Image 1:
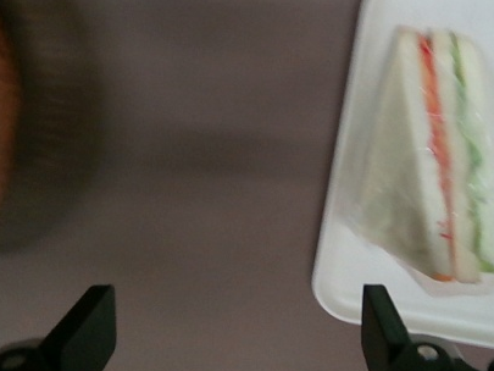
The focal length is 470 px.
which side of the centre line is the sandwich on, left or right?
right
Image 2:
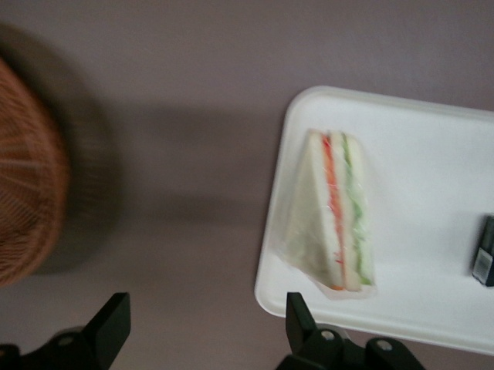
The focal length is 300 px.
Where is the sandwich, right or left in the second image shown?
right
